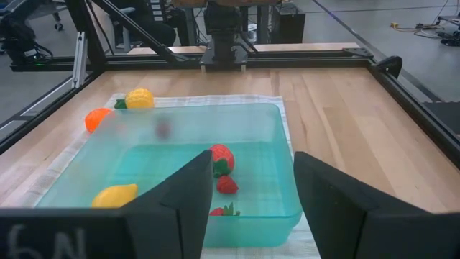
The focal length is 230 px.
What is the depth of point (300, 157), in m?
0.099
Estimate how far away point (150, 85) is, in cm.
57.6
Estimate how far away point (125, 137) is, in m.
0.375
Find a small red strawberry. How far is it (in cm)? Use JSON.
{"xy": [227, 187], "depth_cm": 29.1}
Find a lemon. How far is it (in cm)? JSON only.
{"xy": [139, 97], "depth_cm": 44.0}
